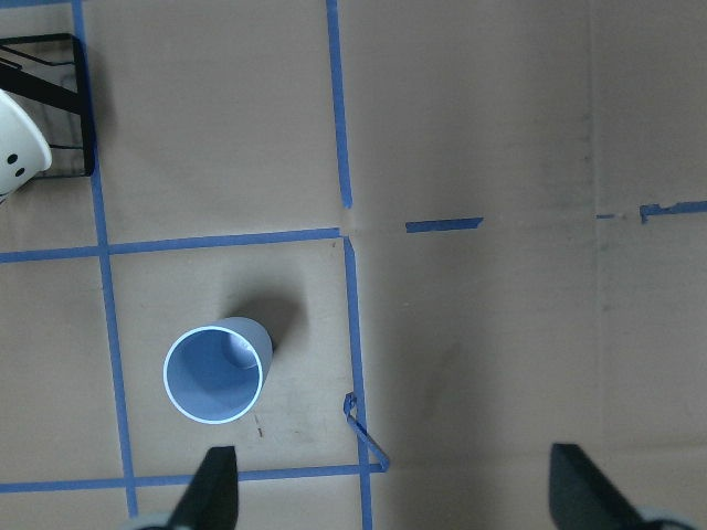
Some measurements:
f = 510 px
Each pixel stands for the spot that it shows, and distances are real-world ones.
**How distant is point (x=150, y=494) from point (x=230, y=330)?**
~23.4 cm

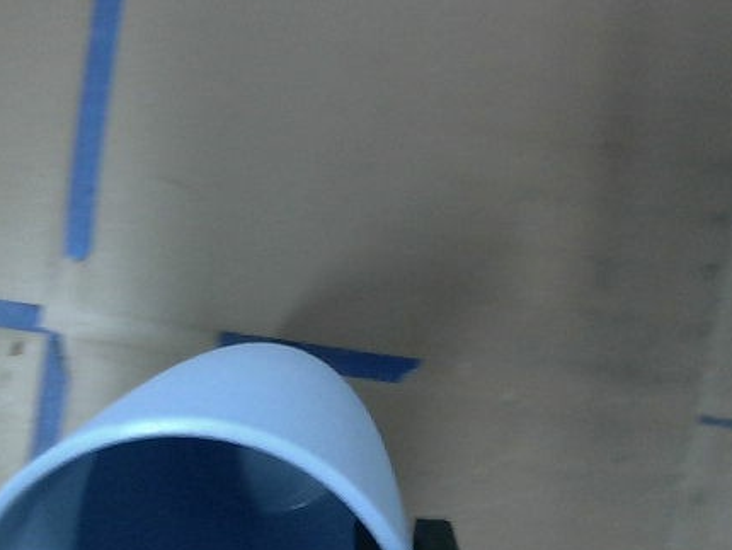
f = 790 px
**How distant is point (x=2, y=275) from point (x=14, y=269)?**
~0.5 cm

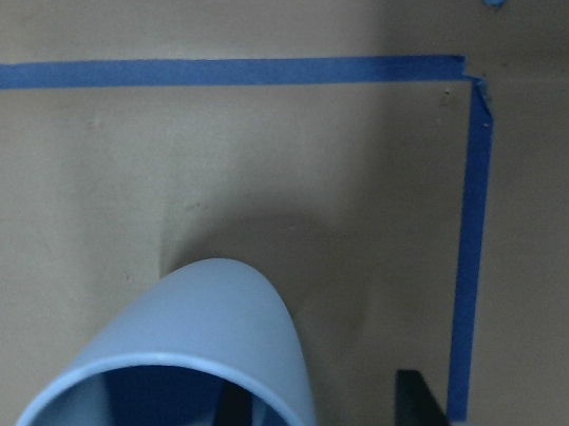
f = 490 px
**How distant is point (x=327, y=425) from point (x=477, y=406)?**
~7.2 cm

